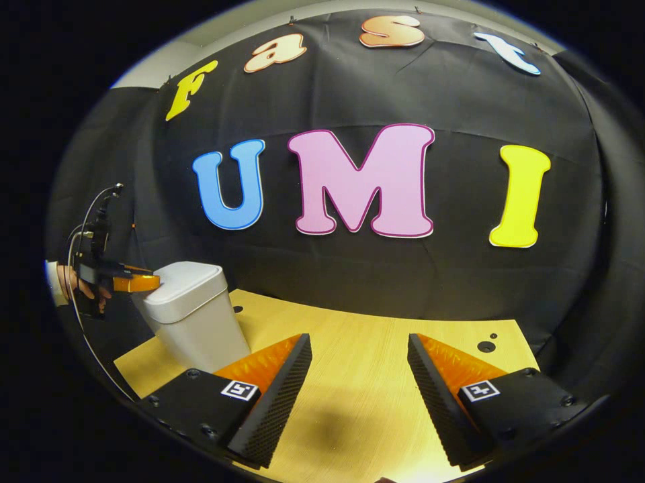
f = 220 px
Between pixel 428,237 and pixel 412,139, the one lying at greater depth is pixel 428,237.
The distance between the lens and the bare wooden table at 359,382 is 14.5 inches.
Along the camera's viewing axis, pixel 445,278 is 19.0 inches out.
